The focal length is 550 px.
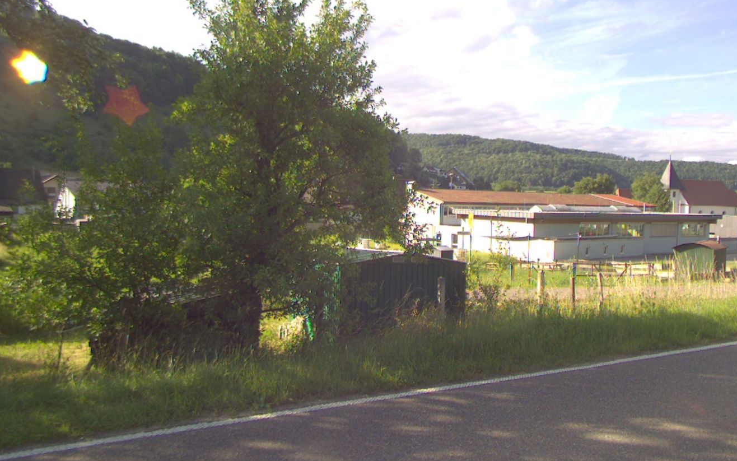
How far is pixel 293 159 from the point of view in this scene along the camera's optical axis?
7.38m

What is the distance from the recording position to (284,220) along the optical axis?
742 centimetres

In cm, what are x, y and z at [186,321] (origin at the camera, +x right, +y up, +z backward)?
(-234, -112, -713)

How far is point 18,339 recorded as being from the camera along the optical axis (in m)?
12.0

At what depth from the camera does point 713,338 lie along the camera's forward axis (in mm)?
7572

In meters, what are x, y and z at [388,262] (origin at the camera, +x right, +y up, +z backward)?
(0.34, -0.52, -9.36)

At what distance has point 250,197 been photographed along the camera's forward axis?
6794 millimetres

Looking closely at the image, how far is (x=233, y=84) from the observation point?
6290mm

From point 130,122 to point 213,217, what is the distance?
1637mm

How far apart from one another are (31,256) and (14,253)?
95cm

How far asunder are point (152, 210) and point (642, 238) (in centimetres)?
7010

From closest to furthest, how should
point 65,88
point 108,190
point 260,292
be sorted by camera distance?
point 260,292 < point 108,190 < point 65,88

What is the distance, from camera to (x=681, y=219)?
229ft

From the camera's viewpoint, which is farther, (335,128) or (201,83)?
(335,128)

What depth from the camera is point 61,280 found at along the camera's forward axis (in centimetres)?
639

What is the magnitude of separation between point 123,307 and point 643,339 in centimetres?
652

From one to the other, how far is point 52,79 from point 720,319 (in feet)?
34.6

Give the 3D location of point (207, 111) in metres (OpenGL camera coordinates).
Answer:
(-2.06, 1.47, -7.12)

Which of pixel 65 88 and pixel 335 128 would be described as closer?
pixel 335 128

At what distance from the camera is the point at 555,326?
709 cm

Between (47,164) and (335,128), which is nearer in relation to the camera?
(47,164)

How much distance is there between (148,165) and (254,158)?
1.32 metres

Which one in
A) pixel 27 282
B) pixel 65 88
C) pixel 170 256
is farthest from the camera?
pixel 65 88
